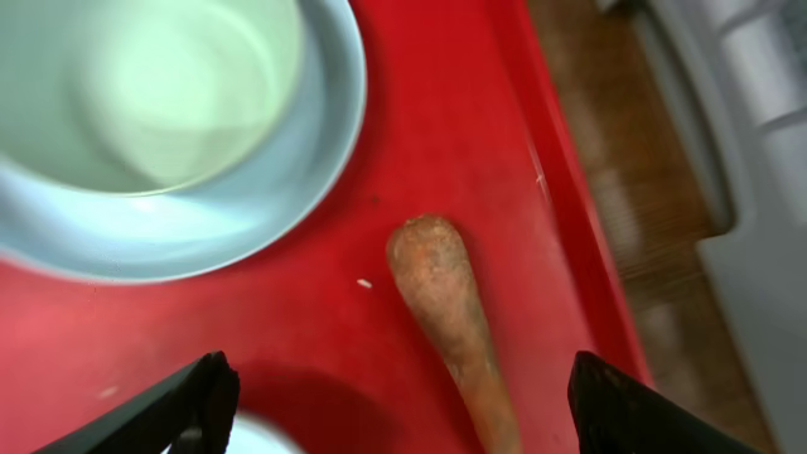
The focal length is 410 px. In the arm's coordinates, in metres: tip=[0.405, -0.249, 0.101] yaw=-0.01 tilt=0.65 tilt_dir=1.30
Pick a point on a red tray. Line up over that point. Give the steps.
Red tray: at (346, 378)
Where the gripper would land: (360, 334)
Error right in the picture ≈ -0.006 m
Error up in the picture ≈ -0.020 m
Picture right, in the arm's axes = (cos(yaw), sin(yaw)) = (cos(-0.01), sin(-0.01)) = (1.000, -0.010)
Picture up, in the arm's axes = (-sin(yaw), cos(yaw)) = (0.010, 1.000)
Move = error right * picture right + error up * picture up = -0.006 * (1.000, -0.010) + (-0.020) * (0.010, 1.000) = (-0.006, -0.020) m
New position = tip + move = (0.405, -0.249) + (-0.006, -0.020) = (0.399, -0.269) m
Distance to move = sqrt((-0.006)^2 + (-0.020)^2) = 0.021 m
Lined up before moving (within 0.02 m)? 0.021 >= 0.02, so no
